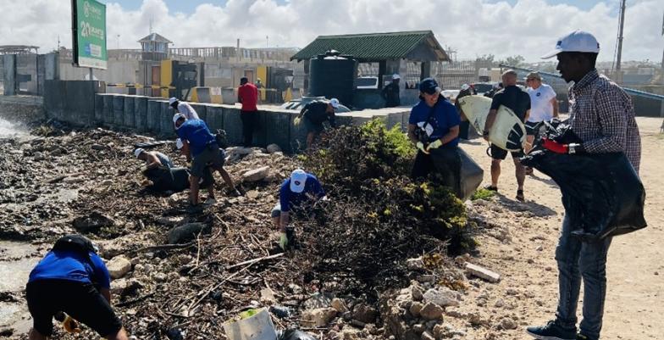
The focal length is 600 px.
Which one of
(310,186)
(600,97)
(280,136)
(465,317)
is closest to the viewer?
(600,97)

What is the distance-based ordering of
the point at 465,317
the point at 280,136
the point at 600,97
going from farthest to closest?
the point at 280,136, the point at 465,317, the point at 600,97

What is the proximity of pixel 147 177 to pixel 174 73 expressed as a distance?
15661mm

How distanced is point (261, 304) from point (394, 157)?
2.78m

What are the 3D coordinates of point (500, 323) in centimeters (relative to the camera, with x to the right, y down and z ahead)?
(104, 95, 374)

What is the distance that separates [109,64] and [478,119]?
2929 centimetres

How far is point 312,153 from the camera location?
797 centimetres

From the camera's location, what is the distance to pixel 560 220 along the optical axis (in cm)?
672

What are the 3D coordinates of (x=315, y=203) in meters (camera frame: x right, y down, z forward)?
(-0.15, 0.30, 5.43)

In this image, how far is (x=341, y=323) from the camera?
4.20 meters

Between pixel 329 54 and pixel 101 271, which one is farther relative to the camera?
pixel 329 54

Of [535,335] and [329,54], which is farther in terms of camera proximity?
[329,54]

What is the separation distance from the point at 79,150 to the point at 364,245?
1028 centimetres

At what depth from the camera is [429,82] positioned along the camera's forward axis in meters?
6.13

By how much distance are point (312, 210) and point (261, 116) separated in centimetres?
627

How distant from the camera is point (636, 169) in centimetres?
317

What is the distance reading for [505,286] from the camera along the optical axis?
179 inches

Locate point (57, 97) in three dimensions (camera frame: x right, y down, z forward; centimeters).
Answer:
(-852, -226, 1873)

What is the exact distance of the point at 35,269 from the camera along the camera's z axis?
3.75 meters

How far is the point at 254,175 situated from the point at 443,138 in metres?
3.47

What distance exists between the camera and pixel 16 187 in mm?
9805

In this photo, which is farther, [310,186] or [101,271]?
[310,186]

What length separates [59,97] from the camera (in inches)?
732
